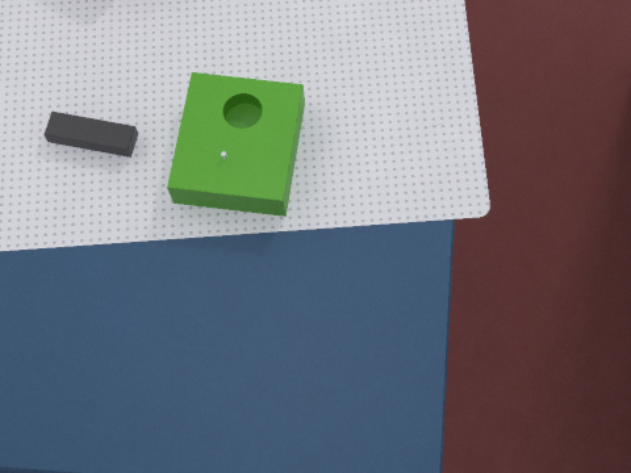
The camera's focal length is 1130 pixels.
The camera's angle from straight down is 22 degrees.
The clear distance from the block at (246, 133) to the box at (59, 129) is 1.8 in.
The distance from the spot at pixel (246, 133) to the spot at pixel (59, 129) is 7.0 in.
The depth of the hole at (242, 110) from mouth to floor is 0.8 in.
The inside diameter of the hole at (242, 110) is 1.4 in.
